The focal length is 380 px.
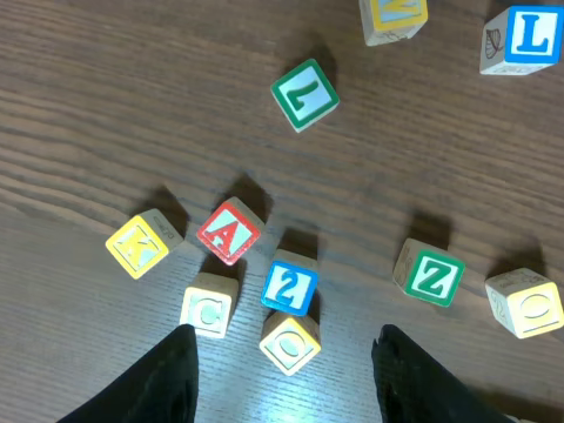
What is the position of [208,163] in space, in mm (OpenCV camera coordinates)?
(-49, -32, 255)

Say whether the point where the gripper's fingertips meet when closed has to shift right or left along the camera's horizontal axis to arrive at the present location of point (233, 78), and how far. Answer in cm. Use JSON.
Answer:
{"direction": "left", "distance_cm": 3.1}

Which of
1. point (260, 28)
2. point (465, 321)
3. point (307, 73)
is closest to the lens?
point (307, 73)

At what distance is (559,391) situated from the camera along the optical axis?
26.7 centimetres

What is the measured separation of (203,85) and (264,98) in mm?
41

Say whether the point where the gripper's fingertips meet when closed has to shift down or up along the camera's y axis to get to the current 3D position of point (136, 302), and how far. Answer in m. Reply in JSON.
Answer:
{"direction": "down", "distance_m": 0.031}

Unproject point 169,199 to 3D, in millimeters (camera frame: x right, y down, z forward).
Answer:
(-76, -8, 259)

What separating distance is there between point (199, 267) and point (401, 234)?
0.140 metres

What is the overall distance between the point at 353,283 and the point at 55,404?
24.2 centimetres

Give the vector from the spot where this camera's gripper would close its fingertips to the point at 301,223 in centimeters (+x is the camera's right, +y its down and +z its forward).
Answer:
(1.4, -2.6, 16.3)

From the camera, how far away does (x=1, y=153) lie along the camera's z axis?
26.0cm

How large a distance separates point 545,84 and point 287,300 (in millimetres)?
212

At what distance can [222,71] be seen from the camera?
24.6 centimetres

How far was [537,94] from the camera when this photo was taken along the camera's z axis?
239mm

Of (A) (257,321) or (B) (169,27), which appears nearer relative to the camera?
(B) (169,27)

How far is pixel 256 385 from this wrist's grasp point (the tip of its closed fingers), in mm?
204

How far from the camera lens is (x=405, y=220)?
0.834 feet

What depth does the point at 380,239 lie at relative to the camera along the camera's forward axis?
10.11 inches

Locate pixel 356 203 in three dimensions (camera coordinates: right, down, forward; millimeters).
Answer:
(50, -5, 254)

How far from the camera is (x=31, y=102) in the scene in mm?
255

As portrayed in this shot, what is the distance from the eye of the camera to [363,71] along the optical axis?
0.242 metres

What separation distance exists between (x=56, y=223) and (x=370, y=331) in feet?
0.762

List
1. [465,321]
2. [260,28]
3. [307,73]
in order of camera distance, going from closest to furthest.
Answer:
[307,73]
[260,28]
[465,321]

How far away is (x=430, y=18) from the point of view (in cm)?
23.6

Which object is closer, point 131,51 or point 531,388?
point 131,51

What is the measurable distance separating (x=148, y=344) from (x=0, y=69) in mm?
213
